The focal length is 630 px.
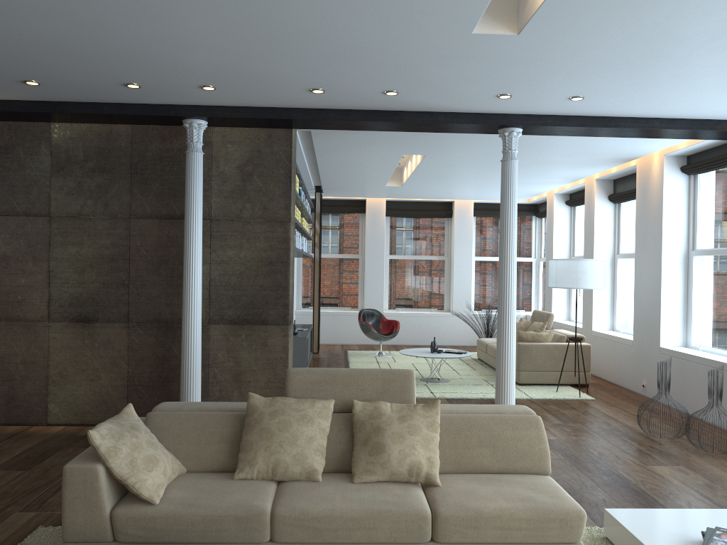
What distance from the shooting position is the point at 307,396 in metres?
3.76

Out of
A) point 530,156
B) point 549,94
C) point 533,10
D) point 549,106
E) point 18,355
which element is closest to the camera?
point 533,10

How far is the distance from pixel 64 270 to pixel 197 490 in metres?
3.59

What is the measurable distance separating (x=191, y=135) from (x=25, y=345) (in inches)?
101

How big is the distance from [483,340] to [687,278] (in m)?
3.72

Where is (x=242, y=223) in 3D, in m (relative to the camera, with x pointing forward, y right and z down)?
(6.08, -1.17, -0.48)

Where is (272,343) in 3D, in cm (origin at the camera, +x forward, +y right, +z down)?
(610, -88, 69)

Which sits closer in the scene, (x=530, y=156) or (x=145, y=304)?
(x=145, y=304)

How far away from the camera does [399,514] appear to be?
10.1 feet

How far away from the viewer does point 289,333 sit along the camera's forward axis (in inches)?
241

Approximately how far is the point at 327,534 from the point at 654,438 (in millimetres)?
4146

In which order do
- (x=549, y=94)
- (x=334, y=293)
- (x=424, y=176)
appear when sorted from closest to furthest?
1. (x=549, y=94)
2. (x=424, y=176)
3. (x=334, y=293)

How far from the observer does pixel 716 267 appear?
708 cm

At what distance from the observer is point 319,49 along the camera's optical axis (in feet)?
13.6

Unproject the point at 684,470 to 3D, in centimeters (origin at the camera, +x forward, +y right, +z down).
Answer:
(499, 255, 157)

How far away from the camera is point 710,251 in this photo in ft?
23.6

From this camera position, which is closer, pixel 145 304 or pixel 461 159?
pixel 145 304

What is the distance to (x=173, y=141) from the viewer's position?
6052mm

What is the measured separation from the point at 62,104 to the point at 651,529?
5557 millimetres

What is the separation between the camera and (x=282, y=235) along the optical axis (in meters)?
6.10

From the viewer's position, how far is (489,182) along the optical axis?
33.3 ft

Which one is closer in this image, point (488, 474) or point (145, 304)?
point (488, 474)

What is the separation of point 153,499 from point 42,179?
4091 mm
